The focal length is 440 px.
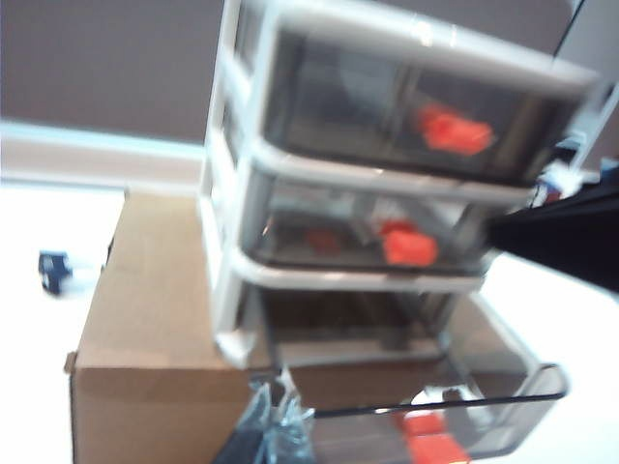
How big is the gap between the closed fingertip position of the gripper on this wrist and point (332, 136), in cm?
9.5

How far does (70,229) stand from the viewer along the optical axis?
41.8cm

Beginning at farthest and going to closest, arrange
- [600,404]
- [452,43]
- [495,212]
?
[600,404] → [495,212] → [452,43]

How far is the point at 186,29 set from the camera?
541 millimetres

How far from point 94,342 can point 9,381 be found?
118mm

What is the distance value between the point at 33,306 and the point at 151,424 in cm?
17.9

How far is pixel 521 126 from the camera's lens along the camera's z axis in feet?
0.54

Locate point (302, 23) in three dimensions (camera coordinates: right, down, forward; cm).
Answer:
(-0.5, -6.4, 13.5)

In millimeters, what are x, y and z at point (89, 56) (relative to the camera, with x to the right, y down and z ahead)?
(-273, -212, 529)

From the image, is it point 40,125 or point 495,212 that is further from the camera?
point 40,125

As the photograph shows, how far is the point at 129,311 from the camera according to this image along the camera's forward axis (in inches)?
8.61

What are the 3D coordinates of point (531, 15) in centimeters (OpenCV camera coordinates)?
(32.0, -32.6, 66.1)

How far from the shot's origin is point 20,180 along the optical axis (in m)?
0.47

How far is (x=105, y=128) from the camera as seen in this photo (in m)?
0.58

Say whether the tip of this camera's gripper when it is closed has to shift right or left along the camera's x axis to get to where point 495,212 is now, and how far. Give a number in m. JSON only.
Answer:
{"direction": "right", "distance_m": 0.085}

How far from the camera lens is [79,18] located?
0.51m

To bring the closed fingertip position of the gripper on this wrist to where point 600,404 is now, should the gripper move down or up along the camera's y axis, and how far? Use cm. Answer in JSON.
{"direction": "down", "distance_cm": 11.5}

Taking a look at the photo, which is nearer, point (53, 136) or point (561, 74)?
point (561, 74)

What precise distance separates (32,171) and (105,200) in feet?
0.32

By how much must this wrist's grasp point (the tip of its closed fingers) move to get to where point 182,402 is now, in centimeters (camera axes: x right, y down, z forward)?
(-5.3, 4.0, 10.7)

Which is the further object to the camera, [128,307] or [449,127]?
[128,307]

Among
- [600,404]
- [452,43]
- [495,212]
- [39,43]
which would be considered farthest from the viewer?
[39,43]

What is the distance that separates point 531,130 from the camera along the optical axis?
0.547 ft

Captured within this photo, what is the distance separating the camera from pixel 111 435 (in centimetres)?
20.2

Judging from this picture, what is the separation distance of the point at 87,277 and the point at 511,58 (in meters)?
0.34

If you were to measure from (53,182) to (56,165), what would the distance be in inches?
1.83

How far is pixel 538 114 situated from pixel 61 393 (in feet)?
0.97
